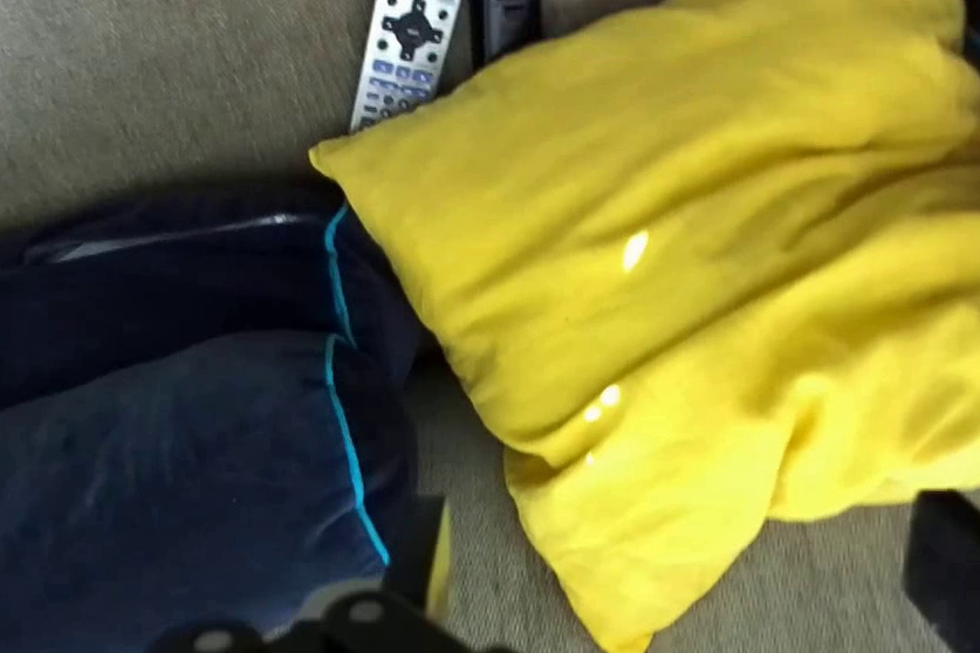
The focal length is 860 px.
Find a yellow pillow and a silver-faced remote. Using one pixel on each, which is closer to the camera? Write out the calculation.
Yellow pillow: pixel (753, 308), depth ~ 46.6 cm
Silver-faced remote: pixel (409, 25), depth ~ 53.6 cm
Compare the depths: 46.6 < 53.6
Closer to the camera: yellow pillow
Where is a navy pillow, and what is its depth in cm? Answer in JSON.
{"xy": [185, 489], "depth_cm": 45.6}
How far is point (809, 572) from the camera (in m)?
0.534
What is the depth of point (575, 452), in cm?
50.8
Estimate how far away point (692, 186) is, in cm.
49.8
